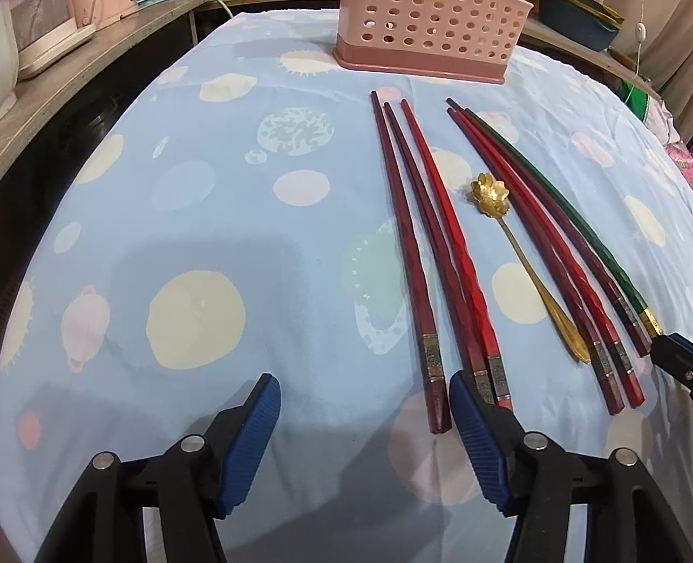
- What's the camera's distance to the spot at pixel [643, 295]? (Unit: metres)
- 0.153 m
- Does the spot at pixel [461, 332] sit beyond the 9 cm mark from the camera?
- Yes
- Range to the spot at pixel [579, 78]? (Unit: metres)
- 0.376 m
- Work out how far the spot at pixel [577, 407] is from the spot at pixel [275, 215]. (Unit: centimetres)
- 17.6 cm
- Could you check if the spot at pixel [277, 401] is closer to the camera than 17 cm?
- Yes
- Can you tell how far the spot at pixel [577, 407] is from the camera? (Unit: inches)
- 4.7 in
